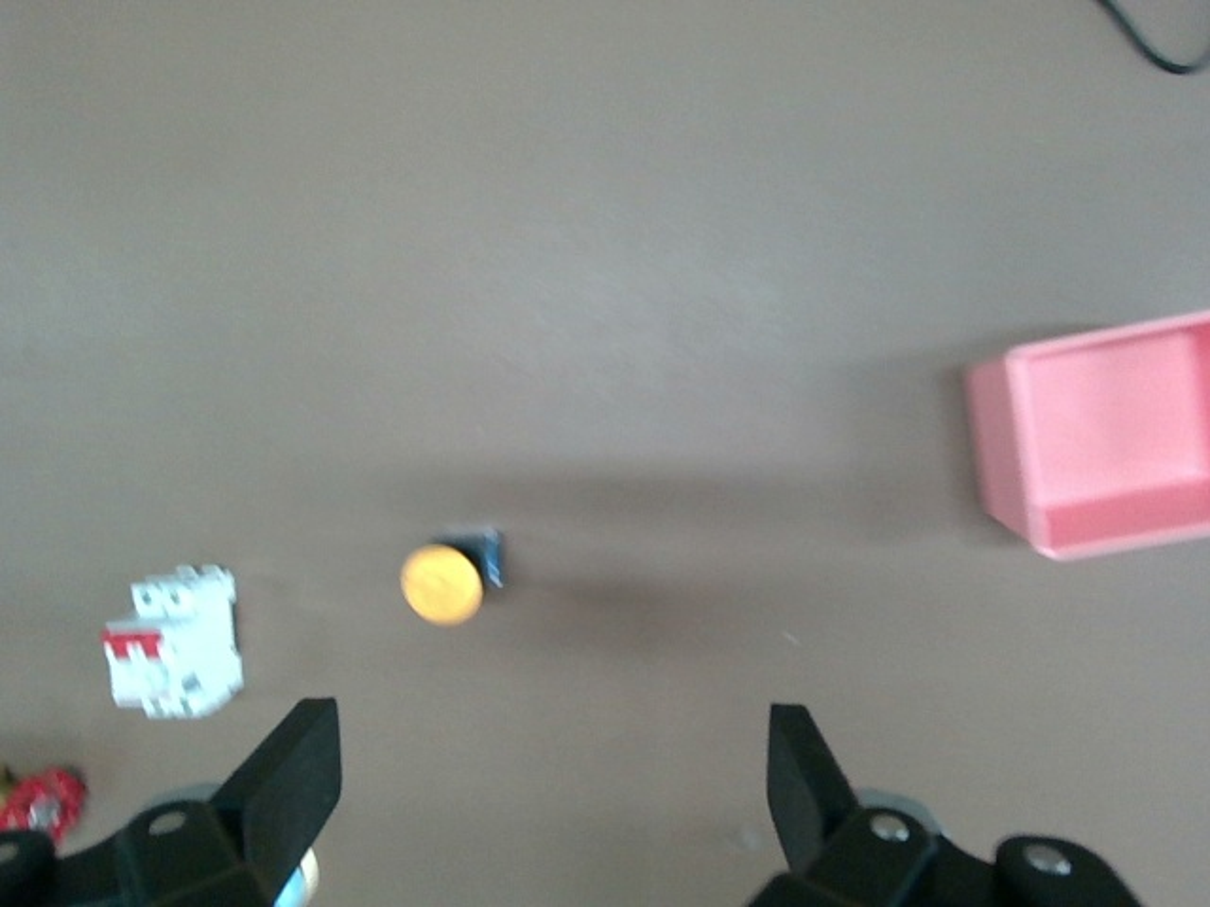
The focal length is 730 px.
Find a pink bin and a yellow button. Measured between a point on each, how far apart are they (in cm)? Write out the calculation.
Pink bin: at (1089, 424), depth ≈ 43.2 cm
Yellow button: at (439, 577), depth ≈ 37.7 cm
Offset across the image ≈ 38.3 cm
Depth offset = 43.2 - 37.7 = 5.5 cm
Straight-line distance = √(offset across the image² + depth offset²) = √(38.3² + 5.5²) = 38.7 cm
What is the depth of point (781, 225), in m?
0.431
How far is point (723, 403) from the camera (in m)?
0.442
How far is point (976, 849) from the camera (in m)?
0.462
